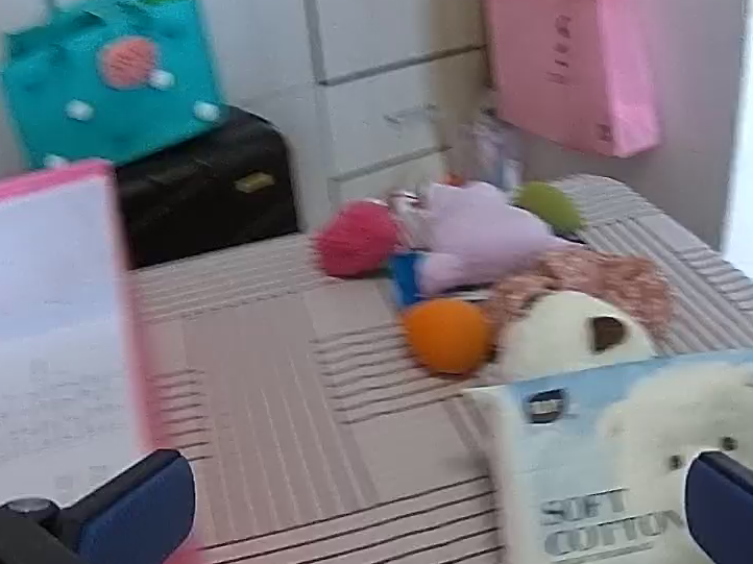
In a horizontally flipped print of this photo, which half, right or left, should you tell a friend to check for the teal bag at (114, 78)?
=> Right.
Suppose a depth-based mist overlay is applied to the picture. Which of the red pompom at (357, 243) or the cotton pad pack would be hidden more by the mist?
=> The red pompom.
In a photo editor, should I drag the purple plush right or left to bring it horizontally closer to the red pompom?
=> Left.
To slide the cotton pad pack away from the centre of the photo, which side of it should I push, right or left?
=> Left.
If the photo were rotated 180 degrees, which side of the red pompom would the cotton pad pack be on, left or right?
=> Left.
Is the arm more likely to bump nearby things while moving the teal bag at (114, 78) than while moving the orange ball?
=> Yes.
